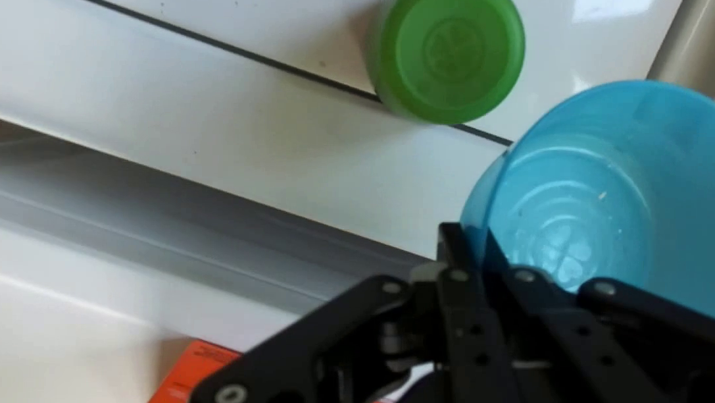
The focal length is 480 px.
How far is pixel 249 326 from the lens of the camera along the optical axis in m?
0.33

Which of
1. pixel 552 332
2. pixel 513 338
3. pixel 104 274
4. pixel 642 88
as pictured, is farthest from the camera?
pixel 104 274

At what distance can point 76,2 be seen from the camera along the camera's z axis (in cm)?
28.6

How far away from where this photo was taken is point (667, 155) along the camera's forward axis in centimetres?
16.4

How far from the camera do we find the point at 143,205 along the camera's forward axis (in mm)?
392

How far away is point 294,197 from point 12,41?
18.7 centimetres

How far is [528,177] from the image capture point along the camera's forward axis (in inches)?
7.31

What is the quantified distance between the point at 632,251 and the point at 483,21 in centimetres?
10.5

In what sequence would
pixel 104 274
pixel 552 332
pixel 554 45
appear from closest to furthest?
pixel 552 332 → pixel 554 45 → pixel 104 274

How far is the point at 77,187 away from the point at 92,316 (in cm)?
11.4

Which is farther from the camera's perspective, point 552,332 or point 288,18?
point 288,18

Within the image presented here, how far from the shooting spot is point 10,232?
1.046ft

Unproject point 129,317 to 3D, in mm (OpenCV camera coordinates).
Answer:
(-153, 78, 331)

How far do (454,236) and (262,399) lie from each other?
8.7 centimetres

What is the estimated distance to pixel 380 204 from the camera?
30.3 centimetres

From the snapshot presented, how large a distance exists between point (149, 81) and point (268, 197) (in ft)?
0.32

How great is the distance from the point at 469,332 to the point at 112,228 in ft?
1.04

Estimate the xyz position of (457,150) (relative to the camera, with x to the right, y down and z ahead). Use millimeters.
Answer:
(61, -31, 294)

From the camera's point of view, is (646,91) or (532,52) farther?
(532,52)

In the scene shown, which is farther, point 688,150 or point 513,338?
point 688,150

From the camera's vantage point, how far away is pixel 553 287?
0.12 metres

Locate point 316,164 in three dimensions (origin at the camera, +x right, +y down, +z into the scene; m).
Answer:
(-0.025, -0.023, 0.299)

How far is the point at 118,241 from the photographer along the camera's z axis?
33.6 centimetres
